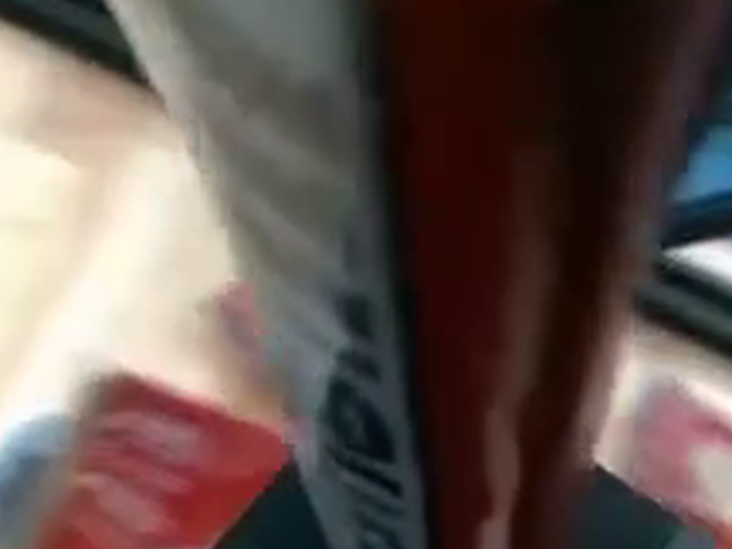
<question>Which of the two, the bag near <394, 106> or the spot at pixel <18, 310>, is further from the camera?</question>
<answer>spot at pixel <18, 310></answer>
<question>For this image, determine the depth of the spot at pixel <160, 272>. In millimetres, please. Just the number.</question>
<answer>533</answer>
<question>How much is the distance from the bag near <394, 106> to the spot at pixel <5, 388>? In millimetres, please. Just the number.</question>
<answer>405</answer>
<question>Depth reading at the spot at pixel <205, 330>? In millimetres, please. Just the number.</question>
<answer>510</answer>
<question>Please estimate how far the spot at pixel <38, 381> lies from the spot at pixel <205, 330>. In millimetres, please. Just the number.</question>
<answer>97</answer>
<question>Guess how far the spot at pixel <479, 133> is from the lens. In millimetres, please. Just the number.</question>
<answer>46</answer>
